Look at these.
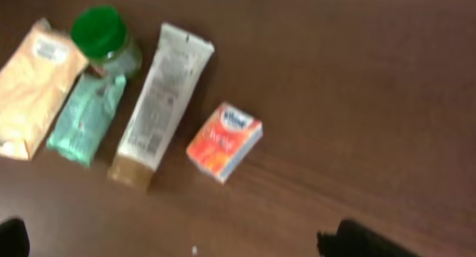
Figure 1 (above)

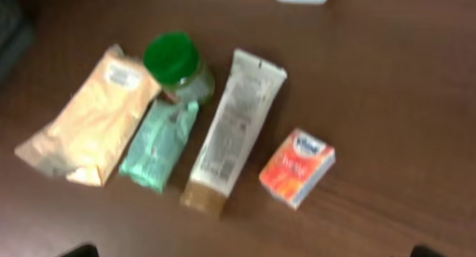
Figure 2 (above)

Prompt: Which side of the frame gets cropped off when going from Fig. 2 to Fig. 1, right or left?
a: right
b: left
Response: b

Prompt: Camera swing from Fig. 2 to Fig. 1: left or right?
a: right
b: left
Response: a

